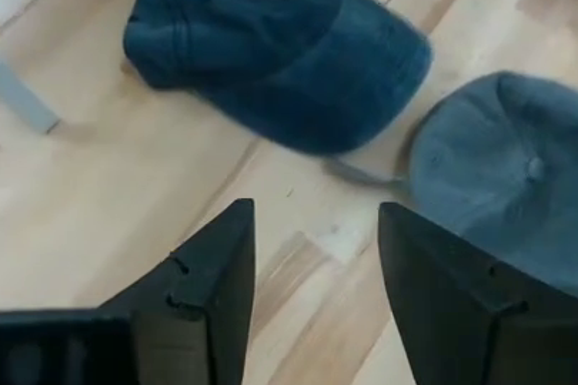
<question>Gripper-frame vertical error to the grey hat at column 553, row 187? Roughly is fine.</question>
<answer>9 cm down.</answer>
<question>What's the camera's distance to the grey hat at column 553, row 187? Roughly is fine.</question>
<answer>~33 cm.</answer>
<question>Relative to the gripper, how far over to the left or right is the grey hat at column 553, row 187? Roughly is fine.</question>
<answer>18 cm to the right.</answer>
